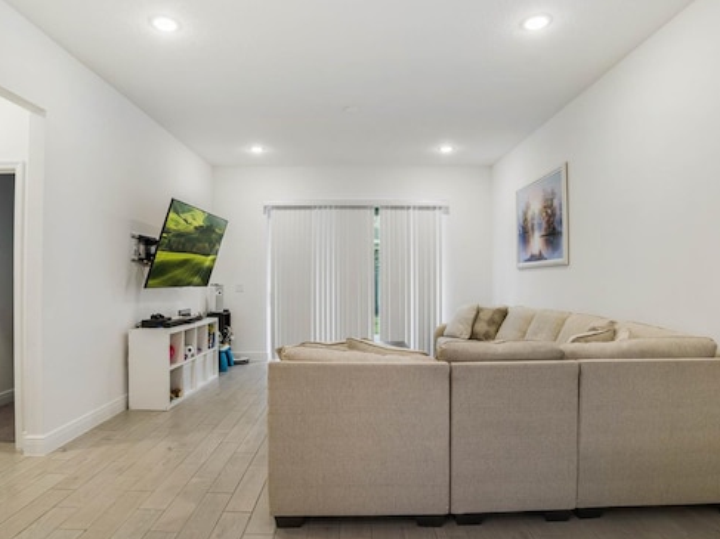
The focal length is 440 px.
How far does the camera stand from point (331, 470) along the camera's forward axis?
80.0 inches

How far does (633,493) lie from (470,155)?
4.44 meters

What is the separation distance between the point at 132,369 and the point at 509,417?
3314mm

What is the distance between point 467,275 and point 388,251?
3.83 feet

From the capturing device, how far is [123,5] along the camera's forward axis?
259 cm

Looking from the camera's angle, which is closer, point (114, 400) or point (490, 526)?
point (490, 526)

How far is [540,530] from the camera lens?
204cm

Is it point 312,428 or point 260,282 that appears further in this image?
point 260,282

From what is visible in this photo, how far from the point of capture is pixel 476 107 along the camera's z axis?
13.6 ft

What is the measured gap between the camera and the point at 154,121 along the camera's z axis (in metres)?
4.48

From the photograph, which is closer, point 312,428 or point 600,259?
point 312,428

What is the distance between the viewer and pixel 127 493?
2.36 m

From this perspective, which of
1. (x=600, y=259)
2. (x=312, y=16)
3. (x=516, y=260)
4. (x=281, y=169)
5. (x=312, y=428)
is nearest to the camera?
(x=312, y=428)

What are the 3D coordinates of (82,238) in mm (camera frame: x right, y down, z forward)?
(-2088, -231, 3307)

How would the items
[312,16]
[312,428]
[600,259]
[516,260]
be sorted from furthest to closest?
[516,260], [600,259], [312,16], [312,428]

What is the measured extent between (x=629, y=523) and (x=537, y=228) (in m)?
3.10

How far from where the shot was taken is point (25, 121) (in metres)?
3.12

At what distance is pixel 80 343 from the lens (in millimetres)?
3285

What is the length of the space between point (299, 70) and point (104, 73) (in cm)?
154

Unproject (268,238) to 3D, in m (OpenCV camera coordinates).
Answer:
(-1.30, -0.43, 6.26)

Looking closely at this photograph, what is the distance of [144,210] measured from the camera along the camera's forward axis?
4.27 metres

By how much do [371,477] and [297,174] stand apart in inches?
192

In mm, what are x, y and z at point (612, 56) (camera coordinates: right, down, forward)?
(1794, -1510, 3231)
